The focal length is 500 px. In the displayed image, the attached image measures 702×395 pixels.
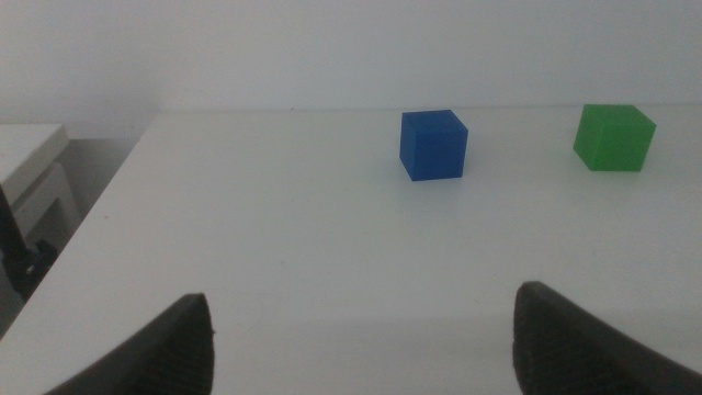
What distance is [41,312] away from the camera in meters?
0.332

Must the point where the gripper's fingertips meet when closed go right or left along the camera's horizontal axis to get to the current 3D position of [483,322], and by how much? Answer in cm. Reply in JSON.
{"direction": "right", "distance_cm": 8.3}

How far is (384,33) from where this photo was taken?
0.583 meters

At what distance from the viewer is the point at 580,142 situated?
1.703ft

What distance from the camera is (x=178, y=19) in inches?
22.29

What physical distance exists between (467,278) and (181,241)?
0.225 metres

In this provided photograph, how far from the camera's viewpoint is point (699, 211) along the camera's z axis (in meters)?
0.438

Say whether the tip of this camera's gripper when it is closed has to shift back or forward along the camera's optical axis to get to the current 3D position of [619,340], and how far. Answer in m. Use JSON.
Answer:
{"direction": "back", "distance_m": 0.033}

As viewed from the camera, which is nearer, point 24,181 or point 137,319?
point 137,319

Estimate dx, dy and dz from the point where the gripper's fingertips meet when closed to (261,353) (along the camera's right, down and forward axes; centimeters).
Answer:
(-5.8, 6.4, 18.4)

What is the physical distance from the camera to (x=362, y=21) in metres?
0.575

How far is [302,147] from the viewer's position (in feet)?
1.795

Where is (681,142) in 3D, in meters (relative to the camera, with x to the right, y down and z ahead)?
(0.371, -0.062, 0.558)

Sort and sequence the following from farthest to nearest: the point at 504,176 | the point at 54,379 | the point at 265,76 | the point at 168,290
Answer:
the point at 265,76 > the point at 504,176 > the point at 168,290 > the point at 54,379

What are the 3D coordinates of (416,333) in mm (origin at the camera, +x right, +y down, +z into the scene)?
(42, 86, 317)

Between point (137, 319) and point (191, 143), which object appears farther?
point (191, 143)

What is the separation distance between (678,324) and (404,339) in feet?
0.590

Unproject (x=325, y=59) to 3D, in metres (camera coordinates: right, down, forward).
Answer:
(-0.030, -0.166, 0.597)

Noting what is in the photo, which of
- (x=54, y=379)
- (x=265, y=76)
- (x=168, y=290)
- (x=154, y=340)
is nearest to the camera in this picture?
(x=154, y=340)

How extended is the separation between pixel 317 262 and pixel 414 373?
119 millimetres

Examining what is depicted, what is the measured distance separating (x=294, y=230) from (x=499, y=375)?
0.196 meters

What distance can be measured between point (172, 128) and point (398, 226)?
322 millimetres

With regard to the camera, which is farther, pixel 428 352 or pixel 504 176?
pixel 504 176

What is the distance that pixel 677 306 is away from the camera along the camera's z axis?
1.106 ft

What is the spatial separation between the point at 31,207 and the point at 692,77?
80.1 centimetres

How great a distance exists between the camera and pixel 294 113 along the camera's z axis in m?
0.631

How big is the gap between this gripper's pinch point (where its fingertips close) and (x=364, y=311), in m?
0.219
